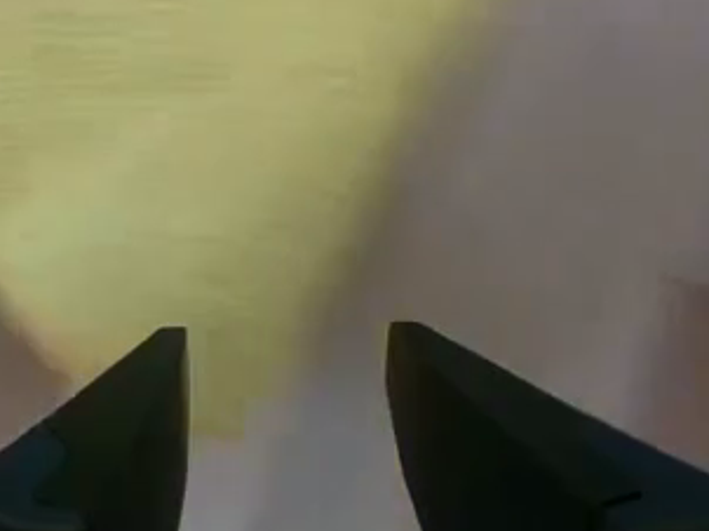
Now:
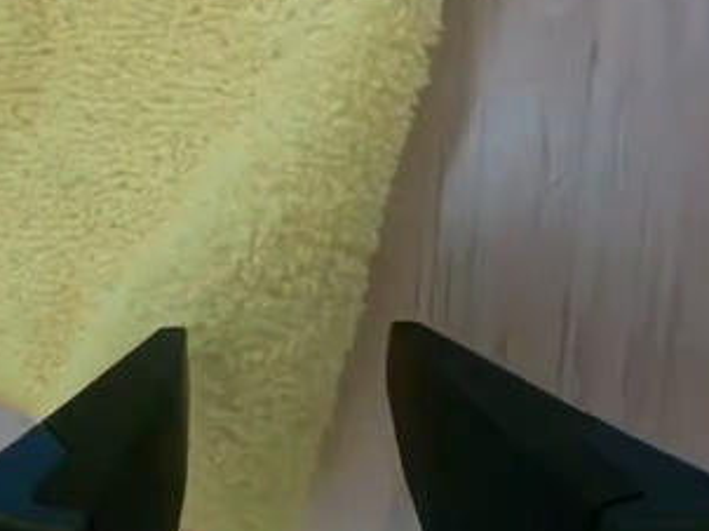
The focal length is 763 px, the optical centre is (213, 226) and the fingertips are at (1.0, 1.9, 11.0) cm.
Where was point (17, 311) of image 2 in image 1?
out of view
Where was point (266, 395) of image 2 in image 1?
[245, 310]
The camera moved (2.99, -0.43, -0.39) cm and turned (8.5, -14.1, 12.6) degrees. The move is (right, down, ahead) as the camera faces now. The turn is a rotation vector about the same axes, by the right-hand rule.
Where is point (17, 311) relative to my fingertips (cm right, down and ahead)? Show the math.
Same point in image 1: out of view, so can't triangulate
Depth by eye ~ 15.8 cm
Right of the camera = (x - centre x) * depth / focal length = (17 - 213) * 15.8 / 763 = -4.1 cm
Down from the camera = (y - centre y) * depth / focal length = (311 - 226) * 15.8 / 763 = 1.8 cm
From the fingertips = (right, down, depth) - fingertips = (-4.1, 1.8, 15.8) - (1.0, 1.9, 11.0) = (-5.1, -0.1, 4.8) cm
Would closing now pinch that exact spot? no
